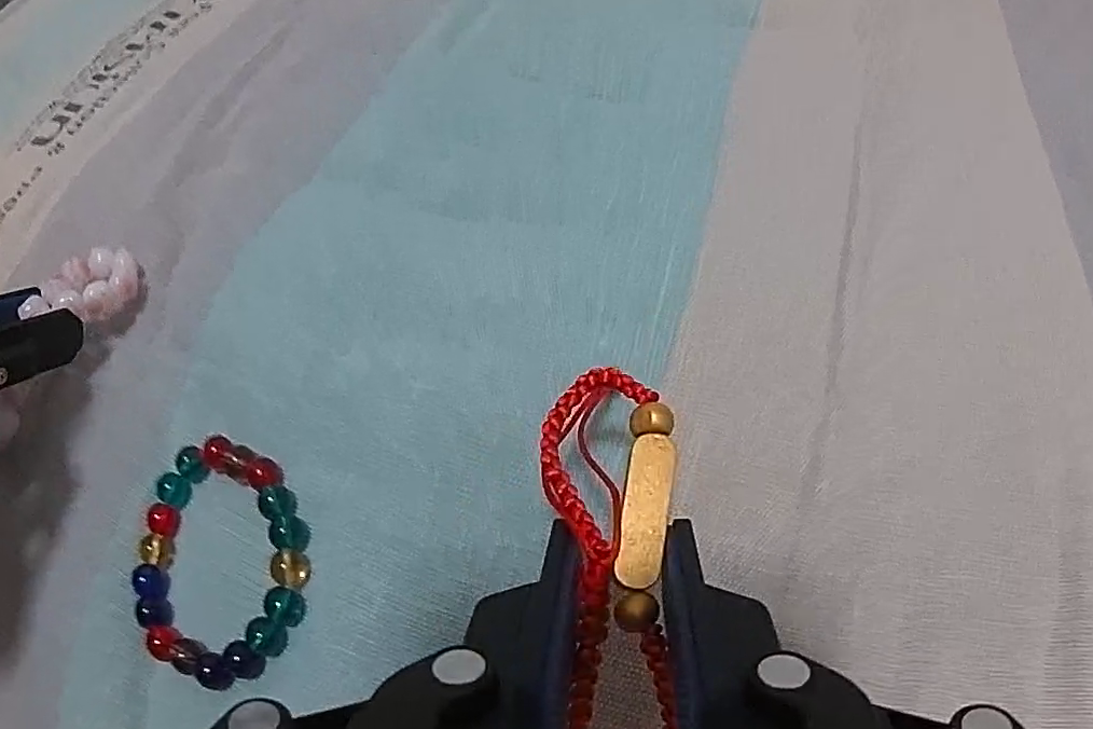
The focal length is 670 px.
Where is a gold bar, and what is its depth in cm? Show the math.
Pixel: (649, 482)
Edges: (634, 588), (655, 435)
Size in pixels = sqrt((655 - 634)^2 + (588 - 435)^2) = 154 px
Physical size: about 2.8 cm
Distance from the camera = focal length * physical size / size in pixels = 670 * 2.8 / 154 = 12.2 cm
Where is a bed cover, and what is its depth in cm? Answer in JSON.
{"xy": [1032, 252], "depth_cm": 20.9}
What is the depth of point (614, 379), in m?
0.136
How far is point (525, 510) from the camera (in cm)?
15.7
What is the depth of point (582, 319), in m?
0.187
